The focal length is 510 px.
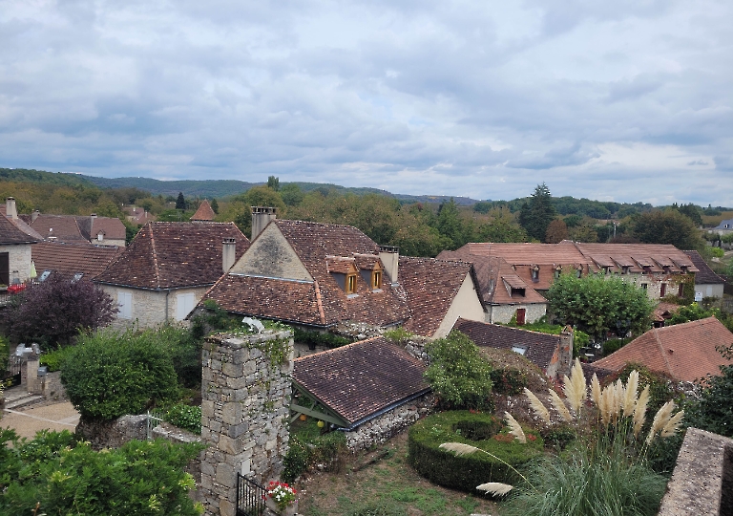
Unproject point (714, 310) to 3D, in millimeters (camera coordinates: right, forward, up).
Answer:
(26951, 39562, -4030)

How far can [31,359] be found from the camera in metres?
17.7

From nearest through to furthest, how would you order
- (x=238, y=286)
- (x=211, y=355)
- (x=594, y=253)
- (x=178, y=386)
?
(x=211, y=355) < (x=178, y=386) < (x=238, y=286) < (x=594, y=253)

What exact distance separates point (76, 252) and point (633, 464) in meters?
32.1

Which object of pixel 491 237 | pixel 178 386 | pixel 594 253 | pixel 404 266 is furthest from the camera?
pixel 491 237

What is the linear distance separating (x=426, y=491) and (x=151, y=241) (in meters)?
19.3

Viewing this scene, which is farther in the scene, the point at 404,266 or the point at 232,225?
the point at 232,225

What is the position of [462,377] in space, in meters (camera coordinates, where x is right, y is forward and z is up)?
(2.61, 13.91, -3.26)

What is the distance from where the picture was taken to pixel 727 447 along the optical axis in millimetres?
6406

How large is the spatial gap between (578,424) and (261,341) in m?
5.83

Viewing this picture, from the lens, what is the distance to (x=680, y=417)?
24.1 feet

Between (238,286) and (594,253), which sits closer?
(238,286)

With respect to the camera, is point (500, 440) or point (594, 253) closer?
point (500, 440)

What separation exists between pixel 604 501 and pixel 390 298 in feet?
51.1

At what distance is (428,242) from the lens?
162 feet

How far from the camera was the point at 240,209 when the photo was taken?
56219mm

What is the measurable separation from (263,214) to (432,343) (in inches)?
450

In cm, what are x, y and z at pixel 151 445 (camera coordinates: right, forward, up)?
(-282, 669, -246)

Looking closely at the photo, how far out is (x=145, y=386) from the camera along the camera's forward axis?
13398 mm

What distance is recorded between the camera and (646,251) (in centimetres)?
5166

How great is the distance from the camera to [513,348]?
2105 centimetres

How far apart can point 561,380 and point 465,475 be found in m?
11.4

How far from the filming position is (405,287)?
2303 centimetres
